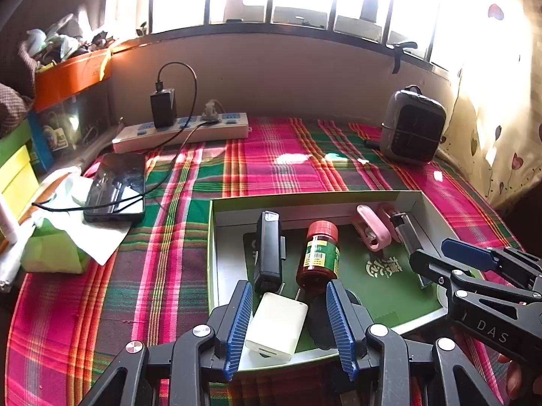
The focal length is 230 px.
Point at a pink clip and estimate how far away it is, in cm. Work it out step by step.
Position in the image: (374, 234)
Endpoints: (356, 210), (384, 247)
Apparent size = sqrt((384 - 356)^2 + (247 - 210)^2) = 46 px
Physical size ≈ 4.5 cm
Distance from the camera = focal length * physical size / apparent size = 230 * 4.5 / 46 = 22.5 cm
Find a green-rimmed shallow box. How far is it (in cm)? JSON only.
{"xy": [383, 280], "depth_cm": 19.6}
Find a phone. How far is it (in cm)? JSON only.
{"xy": [119, 178], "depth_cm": 23.8}
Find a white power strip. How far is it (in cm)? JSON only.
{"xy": [134, 137], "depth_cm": 31.8}
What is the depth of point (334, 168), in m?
0.332
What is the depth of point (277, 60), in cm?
41.5
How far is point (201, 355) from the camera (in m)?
0.069
